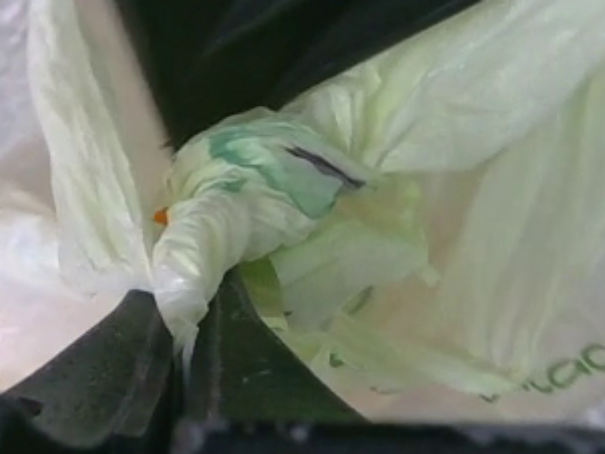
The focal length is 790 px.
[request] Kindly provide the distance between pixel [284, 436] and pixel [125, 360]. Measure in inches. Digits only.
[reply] 2.4
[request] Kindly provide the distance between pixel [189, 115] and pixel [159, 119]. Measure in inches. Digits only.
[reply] 0.2
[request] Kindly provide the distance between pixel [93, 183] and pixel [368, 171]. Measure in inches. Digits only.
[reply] 2.0
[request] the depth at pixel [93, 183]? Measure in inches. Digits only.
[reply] 5.1
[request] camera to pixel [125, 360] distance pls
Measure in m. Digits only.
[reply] 0.091
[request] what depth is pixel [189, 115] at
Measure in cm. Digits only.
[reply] 14.3
